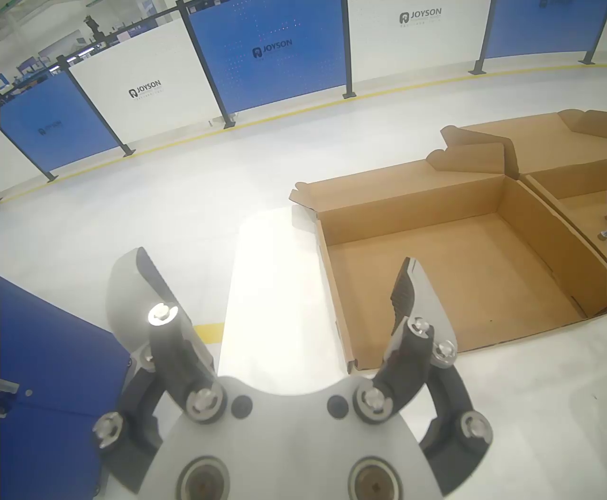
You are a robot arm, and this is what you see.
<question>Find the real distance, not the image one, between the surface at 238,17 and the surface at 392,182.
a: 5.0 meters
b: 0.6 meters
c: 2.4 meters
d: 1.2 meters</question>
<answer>c</answer>
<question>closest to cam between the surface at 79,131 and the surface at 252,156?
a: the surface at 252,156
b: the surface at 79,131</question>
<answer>a</answer>
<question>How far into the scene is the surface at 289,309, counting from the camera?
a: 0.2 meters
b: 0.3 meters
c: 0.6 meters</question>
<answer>b</answer>
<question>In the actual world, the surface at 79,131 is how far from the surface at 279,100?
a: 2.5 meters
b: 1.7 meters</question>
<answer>a</answer>
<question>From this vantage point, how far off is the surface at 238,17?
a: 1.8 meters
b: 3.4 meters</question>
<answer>a</answer>
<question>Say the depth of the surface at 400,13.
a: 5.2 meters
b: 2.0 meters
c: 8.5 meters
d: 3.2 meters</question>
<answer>b</answer>
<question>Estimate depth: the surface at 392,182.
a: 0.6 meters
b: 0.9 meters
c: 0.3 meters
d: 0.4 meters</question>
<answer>d</answer>
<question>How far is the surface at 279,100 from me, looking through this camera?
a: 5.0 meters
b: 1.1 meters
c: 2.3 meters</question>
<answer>c</answer>
